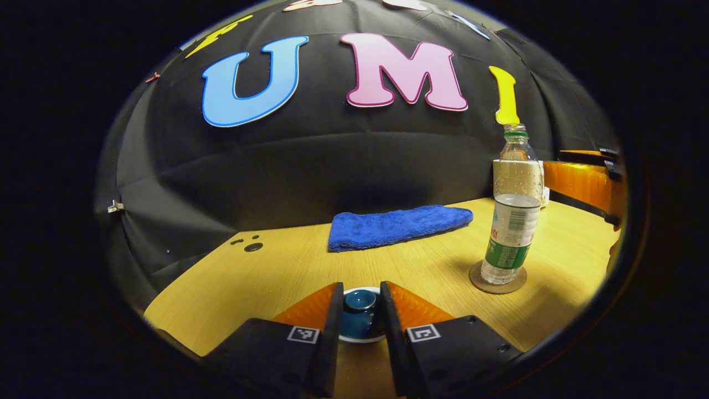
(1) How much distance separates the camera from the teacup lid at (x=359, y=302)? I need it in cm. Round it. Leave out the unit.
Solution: 12
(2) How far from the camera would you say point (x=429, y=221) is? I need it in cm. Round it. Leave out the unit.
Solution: 38
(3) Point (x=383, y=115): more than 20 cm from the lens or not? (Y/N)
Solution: Y
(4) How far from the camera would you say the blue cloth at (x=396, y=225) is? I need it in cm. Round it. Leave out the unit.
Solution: 40
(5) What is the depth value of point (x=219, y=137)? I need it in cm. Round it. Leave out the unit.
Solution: 33
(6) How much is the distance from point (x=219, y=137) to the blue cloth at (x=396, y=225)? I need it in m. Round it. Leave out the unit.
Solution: 0.53
